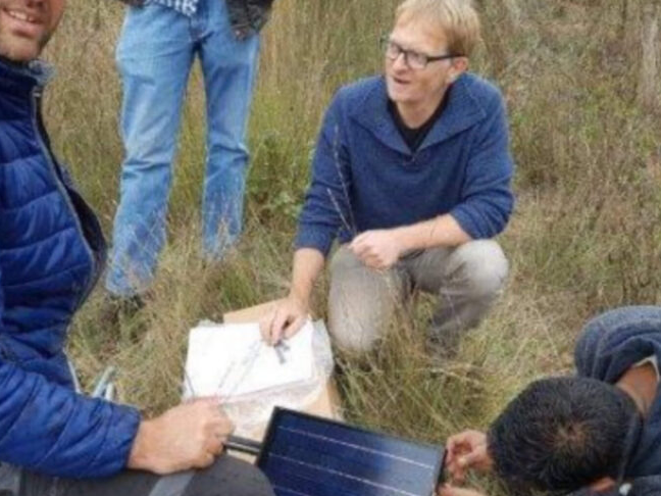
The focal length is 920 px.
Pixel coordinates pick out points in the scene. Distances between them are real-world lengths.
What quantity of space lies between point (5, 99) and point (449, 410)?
1731 millimetres

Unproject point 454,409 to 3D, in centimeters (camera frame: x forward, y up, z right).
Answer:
(298, -52, 40)

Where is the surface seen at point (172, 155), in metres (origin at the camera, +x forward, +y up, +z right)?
(3.60, 0.36, -0.62)

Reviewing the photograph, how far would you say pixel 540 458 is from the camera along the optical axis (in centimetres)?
199

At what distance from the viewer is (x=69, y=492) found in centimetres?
195

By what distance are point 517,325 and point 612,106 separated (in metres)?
1.85

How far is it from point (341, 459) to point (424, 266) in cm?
102

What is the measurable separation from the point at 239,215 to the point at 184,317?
25.2 inches

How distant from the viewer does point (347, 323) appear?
315cm

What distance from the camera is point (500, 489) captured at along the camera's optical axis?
2.72 meters

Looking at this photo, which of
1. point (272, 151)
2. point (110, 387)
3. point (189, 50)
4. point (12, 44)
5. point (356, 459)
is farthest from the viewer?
point (272, 151)

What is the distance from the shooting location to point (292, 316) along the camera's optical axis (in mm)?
2949

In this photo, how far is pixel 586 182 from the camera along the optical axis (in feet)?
13.4

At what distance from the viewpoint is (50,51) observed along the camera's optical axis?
16.0ft

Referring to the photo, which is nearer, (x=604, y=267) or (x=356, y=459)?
(x=356, y=459)

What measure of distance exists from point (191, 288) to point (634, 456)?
72.6 inches

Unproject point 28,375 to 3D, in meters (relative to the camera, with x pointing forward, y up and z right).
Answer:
(1.80, -0.25, -0.60)

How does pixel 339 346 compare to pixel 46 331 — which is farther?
pixel 339 346

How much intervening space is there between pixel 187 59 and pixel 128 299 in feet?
3.12

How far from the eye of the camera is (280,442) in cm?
252

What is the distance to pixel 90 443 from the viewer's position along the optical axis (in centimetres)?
187

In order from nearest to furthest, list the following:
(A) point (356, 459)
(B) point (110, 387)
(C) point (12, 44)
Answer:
1. (C) point (12, 44)
2. (A) point (356, 459)
3. (B) point (110, 387)
